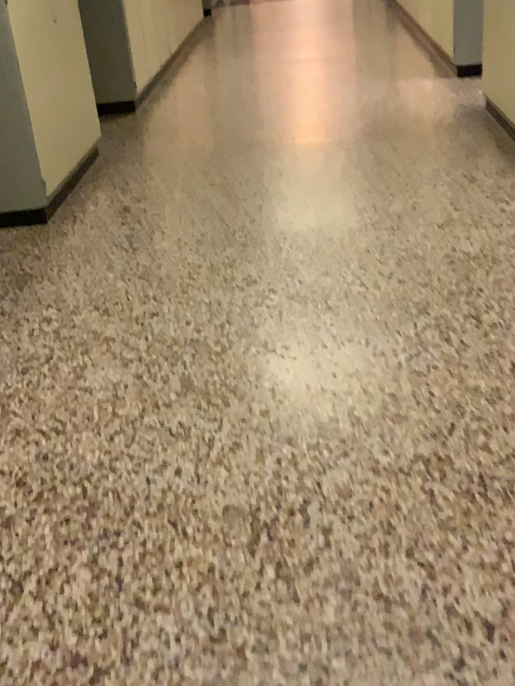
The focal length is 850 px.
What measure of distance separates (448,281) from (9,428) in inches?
70.9

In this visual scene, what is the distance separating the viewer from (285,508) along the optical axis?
7.53ft

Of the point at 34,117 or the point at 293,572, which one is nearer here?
the point at 293,572

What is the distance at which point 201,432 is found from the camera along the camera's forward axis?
2649 mm

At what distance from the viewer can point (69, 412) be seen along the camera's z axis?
281 cm

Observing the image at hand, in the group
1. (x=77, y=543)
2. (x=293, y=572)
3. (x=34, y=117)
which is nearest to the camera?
(x=293, y=572)

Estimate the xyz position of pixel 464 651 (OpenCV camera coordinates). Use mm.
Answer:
(434, 644, 1830)

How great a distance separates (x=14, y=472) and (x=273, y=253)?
5.69 feet

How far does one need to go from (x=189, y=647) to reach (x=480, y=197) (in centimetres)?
307

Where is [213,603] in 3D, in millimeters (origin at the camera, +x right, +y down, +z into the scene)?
(-101, 600, 2015)

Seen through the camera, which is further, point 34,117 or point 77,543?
point 34,117

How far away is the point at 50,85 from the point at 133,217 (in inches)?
33.0

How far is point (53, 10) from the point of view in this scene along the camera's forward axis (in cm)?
446

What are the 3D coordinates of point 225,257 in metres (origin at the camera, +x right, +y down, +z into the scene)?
(-0.15, -0.39, 3.87)

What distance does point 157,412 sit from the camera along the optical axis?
2770 mm

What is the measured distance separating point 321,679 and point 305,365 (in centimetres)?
131

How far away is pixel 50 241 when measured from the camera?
4250 millimetres

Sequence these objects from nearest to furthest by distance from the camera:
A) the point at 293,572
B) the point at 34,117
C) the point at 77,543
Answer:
1. the point at 293,572
2. the point at 77,543
3. the point at 34,117

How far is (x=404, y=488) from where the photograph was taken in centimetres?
232

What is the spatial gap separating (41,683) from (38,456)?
2.82 ft

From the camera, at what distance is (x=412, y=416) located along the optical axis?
8.58 feet

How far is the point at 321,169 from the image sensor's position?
4910mm
